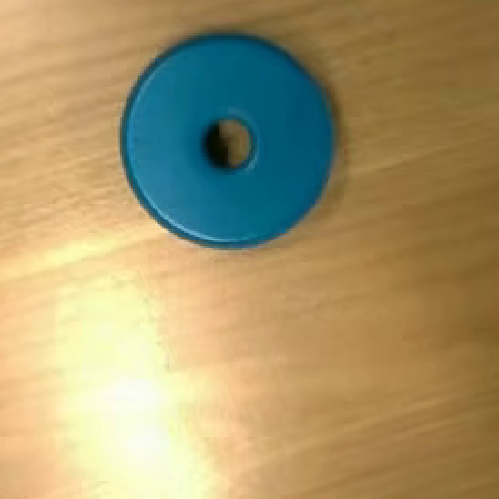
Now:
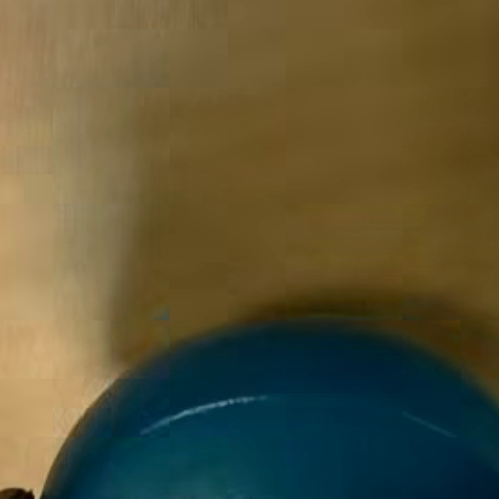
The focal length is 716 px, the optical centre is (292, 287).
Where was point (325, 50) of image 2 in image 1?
[197, 15]
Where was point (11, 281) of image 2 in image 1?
[56, 117]
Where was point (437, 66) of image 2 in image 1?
[242, 22]
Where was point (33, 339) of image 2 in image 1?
[63, 148]
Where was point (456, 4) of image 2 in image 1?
out of view
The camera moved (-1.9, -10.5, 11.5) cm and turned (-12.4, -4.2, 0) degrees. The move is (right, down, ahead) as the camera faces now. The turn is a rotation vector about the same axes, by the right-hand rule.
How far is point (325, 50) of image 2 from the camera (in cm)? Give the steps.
Match in image 1: (197, 15)
Lens distortion: small
With the camera's turn undone = (197, 15) rotated by (12.4, 4.2, 0) degrees = (242, -179)
Disparity in y = -179 - 50 = -229 px
Pixels from centre = -179 - 287 = -466 px
Depth = (focal length × move down - pixels from centre × move ahead) / disparity = (716 × (-10.5) - (-466) × 11.5) / (-229) = (-7518 - (-5359)) / (-229) = -2159 / (-229) = 9.4 cm
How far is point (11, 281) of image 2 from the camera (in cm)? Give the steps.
Match in image 1: (56, 117)
Lens distortion: small
With the camera's turn undone = (56, 117) rotated by (12.4, 4.2, 0) degrees = (97, -52)
Disparity in y = -52 - 281 = -333 px
Pixels from centre = -52 - 287 = -339 px
Depth = (focal length × move down - pixels from centre × move ahead) / disparity = (716 × (-10.5) - (-339) × 11.5) / (-333) = (-7518 - (-3898.5)) / (-333) = -3619.5 / (-333) = 10.9 cm
